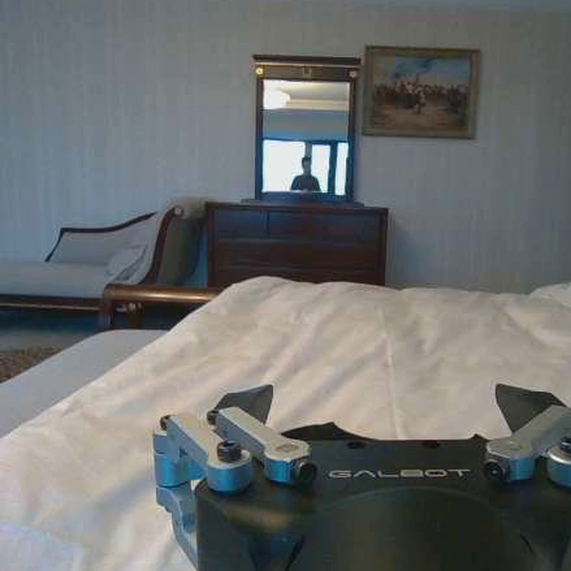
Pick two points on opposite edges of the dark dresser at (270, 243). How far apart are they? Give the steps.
Real size ≈ 112.9 cm
Edge pixels: (208, 244), (385, 242)
Size in pixels = √((385 − 208)² + (244 − 242)²) = 177 px
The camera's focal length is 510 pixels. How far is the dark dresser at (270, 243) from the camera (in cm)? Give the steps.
Distance from the camera = focal length × real size ÷ size in pixels = 510 × 112.9 ÷ 177 = 325.3 cm
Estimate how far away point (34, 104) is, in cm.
361.8
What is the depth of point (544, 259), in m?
3.77
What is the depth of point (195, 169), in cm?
368.1
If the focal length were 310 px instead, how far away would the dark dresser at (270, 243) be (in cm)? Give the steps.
Distance from the camera = focal length × real size ÷ size in pixels = 310 × 112.9 ÷ 177 = 197.7 cm
